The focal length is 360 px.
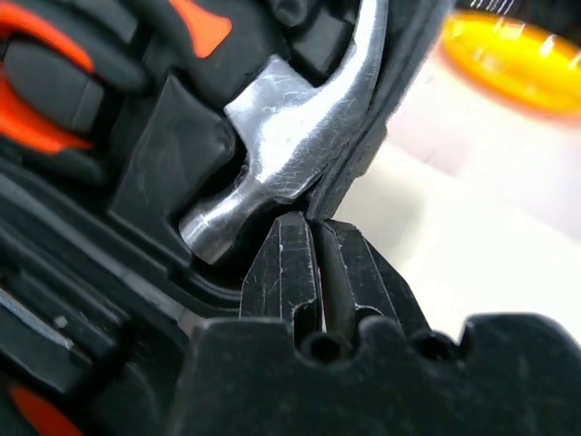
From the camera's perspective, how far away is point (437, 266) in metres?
0.191

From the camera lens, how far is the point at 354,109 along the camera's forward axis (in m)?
0.101

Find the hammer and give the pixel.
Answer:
(290, 154)

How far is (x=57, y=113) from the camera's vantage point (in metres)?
0.132

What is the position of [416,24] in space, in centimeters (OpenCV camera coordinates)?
(3.2, -4.7, 9.0)

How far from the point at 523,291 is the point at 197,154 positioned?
183mm

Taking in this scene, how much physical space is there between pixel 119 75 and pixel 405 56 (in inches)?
3.61

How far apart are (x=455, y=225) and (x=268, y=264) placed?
0.166 metres

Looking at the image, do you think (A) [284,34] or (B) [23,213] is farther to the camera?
(B) [23,213]

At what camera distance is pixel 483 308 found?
0.589ft

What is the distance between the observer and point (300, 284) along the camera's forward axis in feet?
0.232

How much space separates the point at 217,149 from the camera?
11.2cm

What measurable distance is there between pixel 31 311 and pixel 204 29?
10.5 centimetres

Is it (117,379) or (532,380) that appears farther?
(117,379)

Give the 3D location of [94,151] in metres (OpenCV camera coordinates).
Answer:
(-0.070, -0.023, 0.131)

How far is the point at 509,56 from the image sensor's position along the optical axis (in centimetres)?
37.4

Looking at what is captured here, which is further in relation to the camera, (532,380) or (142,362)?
(142,362)

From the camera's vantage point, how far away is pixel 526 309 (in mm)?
186
